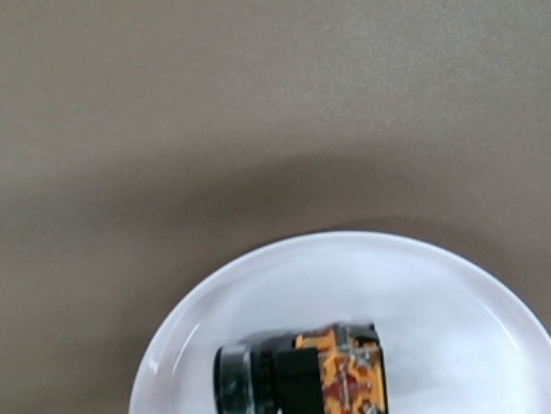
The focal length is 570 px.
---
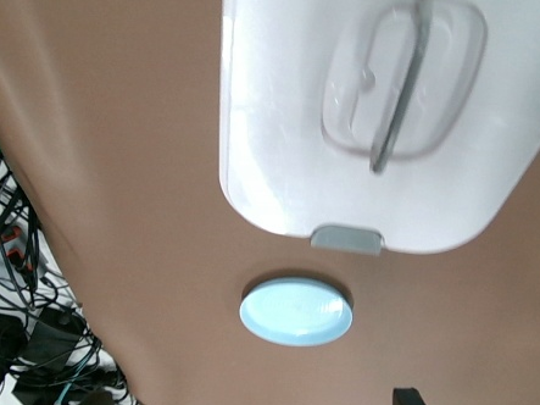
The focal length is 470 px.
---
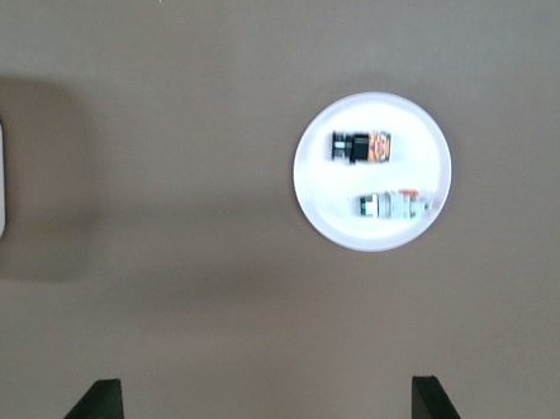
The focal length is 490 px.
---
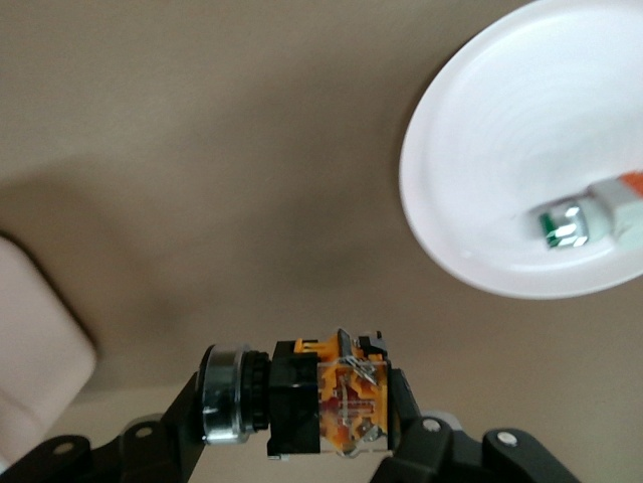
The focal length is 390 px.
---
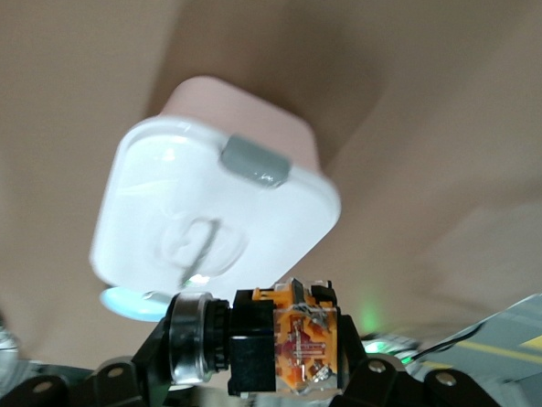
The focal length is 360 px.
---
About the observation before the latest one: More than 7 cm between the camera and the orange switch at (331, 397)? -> Yes.
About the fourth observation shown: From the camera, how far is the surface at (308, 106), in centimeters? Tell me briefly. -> It's about 25.7 cm away.
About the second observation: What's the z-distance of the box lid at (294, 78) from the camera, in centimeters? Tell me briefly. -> It's roughly 32.9 cm from the lens.
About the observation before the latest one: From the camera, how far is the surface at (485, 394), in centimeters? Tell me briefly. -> 35.2 cm, roughly.
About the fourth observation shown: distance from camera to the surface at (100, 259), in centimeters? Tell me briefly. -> Roughly 36.4 cm.
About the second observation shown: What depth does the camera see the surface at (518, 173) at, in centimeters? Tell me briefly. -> About 36.3 cm.
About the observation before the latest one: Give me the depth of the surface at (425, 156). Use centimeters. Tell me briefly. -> Around 25.1 cm.
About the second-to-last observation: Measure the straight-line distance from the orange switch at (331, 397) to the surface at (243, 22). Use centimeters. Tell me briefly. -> Straight line: 22.3 cm.
